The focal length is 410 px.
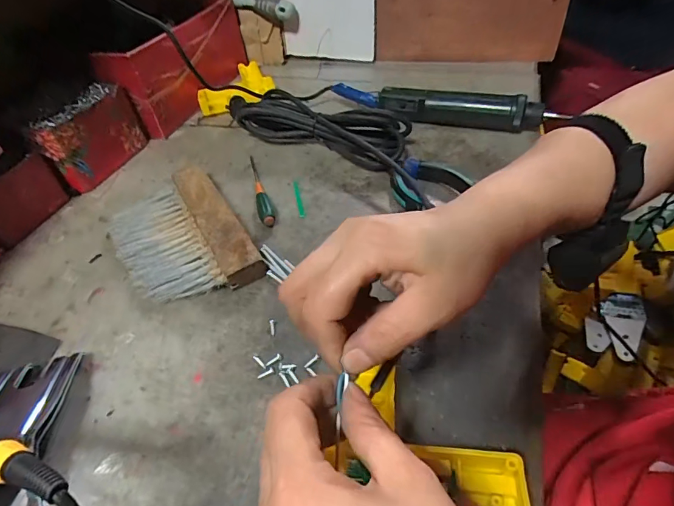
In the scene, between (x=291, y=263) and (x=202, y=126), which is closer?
(x=291, y=263)

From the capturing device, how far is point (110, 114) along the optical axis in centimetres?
51.4

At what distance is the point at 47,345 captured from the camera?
0.353 m

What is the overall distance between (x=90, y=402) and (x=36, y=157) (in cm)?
30.8

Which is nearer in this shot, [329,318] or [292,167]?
[329,318]

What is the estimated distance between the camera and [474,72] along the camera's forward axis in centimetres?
64.6

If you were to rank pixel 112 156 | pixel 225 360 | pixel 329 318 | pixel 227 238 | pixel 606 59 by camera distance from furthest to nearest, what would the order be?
pixel 606 59 → pixel 112 156 → pixel 227 238 → pixel 225 360 → pixel 329 318

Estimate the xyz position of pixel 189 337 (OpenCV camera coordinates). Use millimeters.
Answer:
(-124, 72, 348)

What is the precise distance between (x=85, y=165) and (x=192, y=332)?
0.285 metres

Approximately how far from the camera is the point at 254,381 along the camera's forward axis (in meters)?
0.314

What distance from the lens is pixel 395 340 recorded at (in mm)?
188

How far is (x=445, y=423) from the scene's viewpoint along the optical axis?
0.278 metres

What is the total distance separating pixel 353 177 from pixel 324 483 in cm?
37.5

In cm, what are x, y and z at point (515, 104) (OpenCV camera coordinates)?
(21.2, -17.7, 48.9)

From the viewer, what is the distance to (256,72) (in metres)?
0.661

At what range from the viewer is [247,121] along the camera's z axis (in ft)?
1.731

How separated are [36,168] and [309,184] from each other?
12.12 inches

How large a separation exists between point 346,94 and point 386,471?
49.7 centimetres

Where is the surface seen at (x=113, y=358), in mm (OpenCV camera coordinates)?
(-184, 87, 339)

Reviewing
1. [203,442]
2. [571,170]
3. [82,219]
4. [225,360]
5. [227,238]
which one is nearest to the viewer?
[571,170]

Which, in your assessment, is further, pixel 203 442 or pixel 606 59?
pixel 606 59

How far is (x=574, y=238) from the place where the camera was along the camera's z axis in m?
0.290

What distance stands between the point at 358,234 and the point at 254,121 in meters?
0.380
